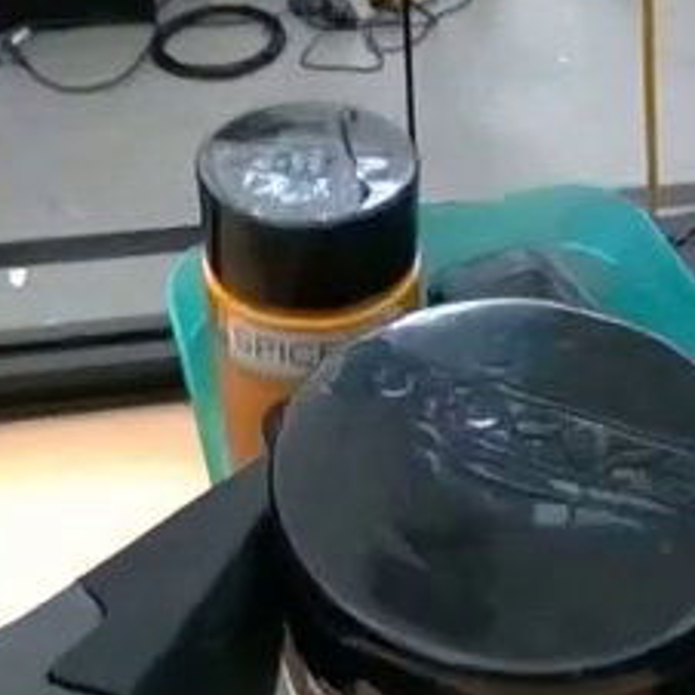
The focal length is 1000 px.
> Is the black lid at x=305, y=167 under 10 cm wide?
yes
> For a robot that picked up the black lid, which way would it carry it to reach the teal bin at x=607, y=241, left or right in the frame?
right
